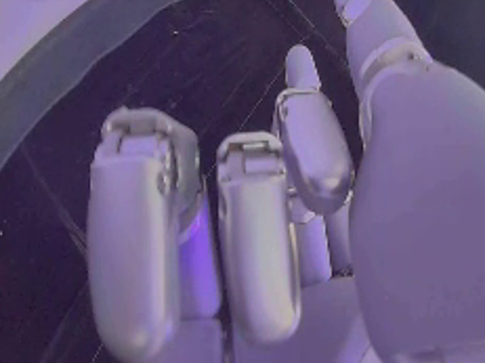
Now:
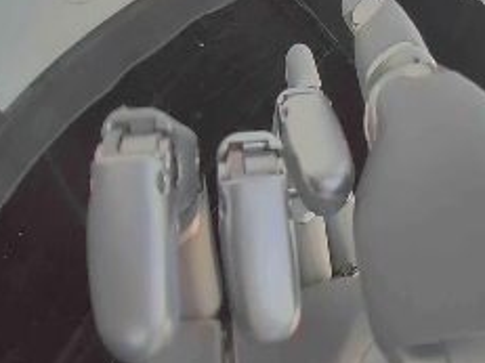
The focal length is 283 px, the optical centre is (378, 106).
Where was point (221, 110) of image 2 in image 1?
[196, 98]
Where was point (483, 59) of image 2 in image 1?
[461, 44]
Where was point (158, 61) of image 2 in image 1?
[133, 51]
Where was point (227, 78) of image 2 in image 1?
[202, 66]
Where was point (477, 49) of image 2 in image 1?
[455, 33]
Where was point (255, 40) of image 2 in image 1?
[230, 27]
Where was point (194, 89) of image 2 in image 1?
[169, 78]
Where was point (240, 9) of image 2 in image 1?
out of view
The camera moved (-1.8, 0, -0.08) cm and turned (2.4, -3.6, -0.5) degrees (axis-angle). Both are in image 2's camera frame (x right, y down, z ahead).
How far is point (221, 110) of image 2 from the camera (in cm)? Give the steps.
Same point in image 1: (196, 98)
Lens distortion: too large to triangulate
Depth by eye ≈ 68.0 cm
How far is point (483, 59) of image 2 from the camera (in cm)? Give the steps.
Same point in image 1: (461, 44)
Lens distortion: too large to triangulate
Depth by eye ≈ 106.5 cm
